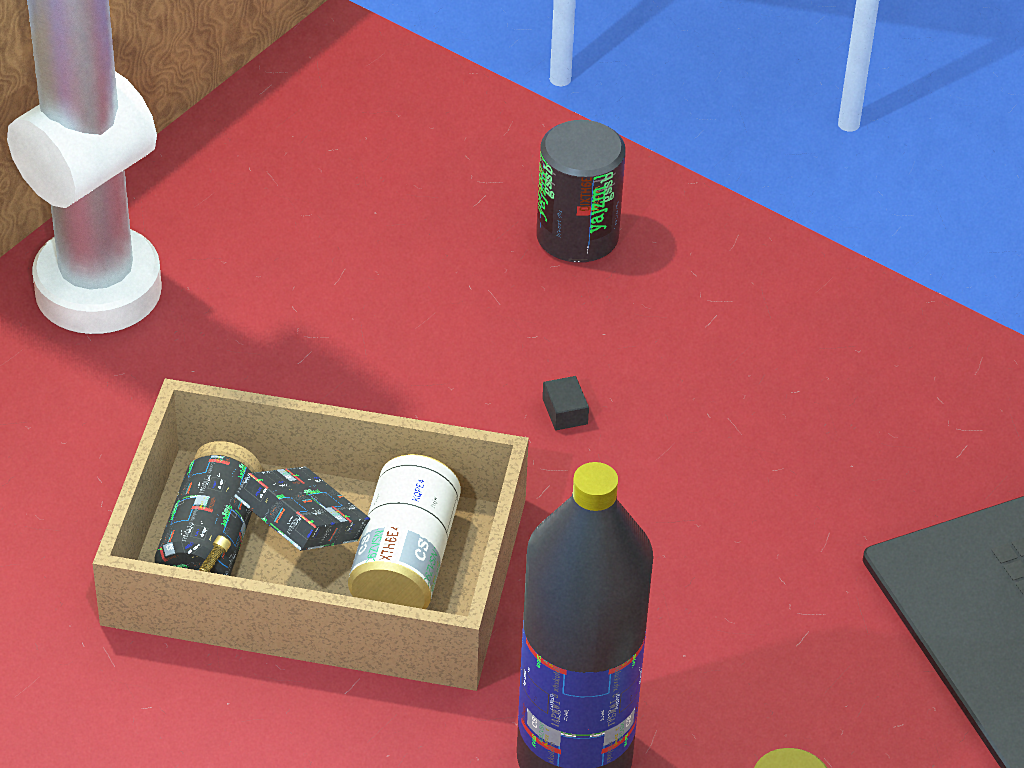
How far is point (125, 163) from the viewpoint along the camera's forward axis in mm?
2310

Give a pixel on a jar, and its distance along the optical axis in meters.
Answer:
(208, 509), 2.190 meters

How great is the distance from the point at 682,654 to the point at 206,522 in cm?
38.5

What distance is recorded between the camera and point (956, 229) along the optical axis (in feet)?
11.458

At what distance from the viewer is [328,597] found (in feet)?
6.947

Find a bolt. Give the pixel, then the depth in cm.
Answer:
(215, 552), 216.1 cm

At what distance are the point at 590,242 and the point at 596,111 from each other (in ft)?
3.888

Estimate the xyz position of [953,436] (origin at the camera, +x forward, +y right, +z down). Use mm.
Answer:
(2354, 371, 44)

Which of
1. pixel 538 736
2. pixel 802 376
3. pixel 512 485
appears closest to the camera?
pixel 538 736

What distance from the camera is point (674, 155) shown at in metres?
3.572

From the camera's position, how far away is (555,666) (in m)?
1.978

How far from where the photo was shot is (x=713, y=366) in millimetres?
2403

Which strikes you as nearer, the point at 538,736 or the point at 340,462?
the point at 538,736

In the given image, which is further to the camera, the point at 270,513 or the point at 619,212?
the point at 619,212

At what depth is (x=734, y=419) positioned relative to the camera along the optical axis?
2360 mm

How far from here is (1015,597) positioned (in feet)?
7.281

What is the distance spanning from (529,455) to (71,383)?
1.289 ft

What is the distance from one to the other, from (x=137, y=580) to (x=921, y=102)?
5.917 ft

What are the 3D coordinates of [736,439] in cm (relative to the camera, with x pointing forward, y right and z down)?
(234.4, 18.8, 4.6)
